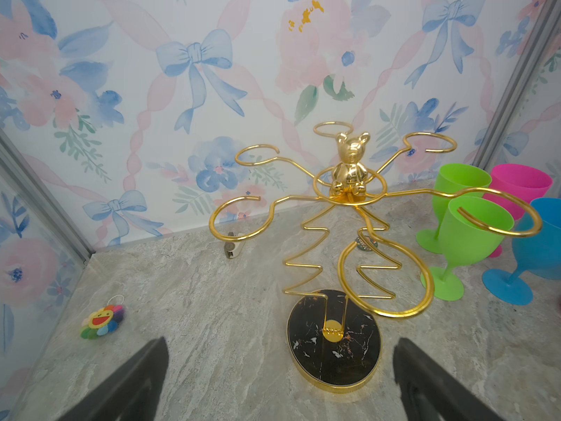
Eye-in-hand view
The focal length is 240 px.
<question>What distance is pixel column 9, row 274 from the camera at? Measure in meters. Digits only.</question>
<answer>0.441</answer>
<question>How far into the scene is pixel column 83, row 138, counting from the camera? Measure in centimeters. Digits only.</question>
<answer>49.5</answer>
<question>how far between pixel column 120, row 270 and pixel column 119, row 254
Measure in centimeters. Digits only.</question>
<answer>5.4</answer>
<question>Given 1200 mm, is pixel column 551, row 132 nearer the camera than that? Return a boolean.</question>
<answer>true</answer>
